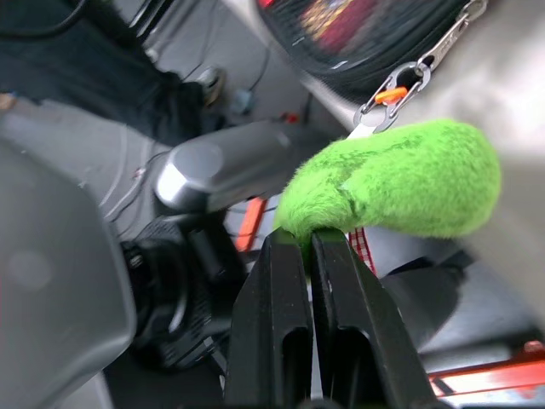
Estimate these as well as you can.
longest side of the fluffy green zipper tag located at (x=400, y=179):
5.4 cm
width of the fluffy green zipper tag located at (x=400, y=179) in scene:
2.6 cm
